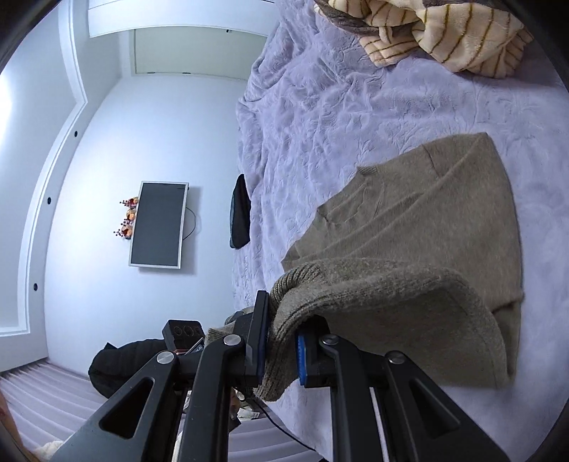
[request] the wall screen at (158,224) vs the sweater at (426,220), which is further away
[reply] the wall screen
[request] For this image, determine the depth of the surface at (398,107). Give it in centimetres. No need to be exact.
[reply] 22 cm
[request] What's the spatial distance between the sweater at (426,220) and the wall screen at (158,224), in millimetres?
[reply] 1669 mm
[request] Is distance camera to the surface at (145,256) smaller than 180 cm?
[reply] yes
